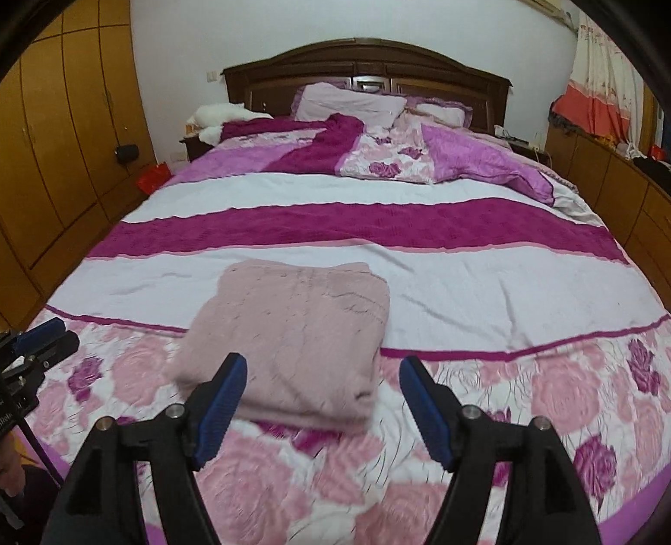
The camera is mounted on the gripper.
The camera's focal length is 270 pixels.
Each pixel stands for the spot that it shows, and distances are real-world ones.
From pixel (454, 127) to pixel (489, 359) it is 1538 mm.
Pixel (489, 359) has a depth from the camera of 280 mm.
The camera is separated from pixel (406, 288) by 374 mm.
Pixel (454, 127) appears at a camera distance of 1326 mm.
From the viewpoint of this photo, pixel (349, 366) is 255 mm away.
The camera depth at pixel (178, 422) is 62 mm.
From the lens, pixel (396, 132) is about 1013 mm away.
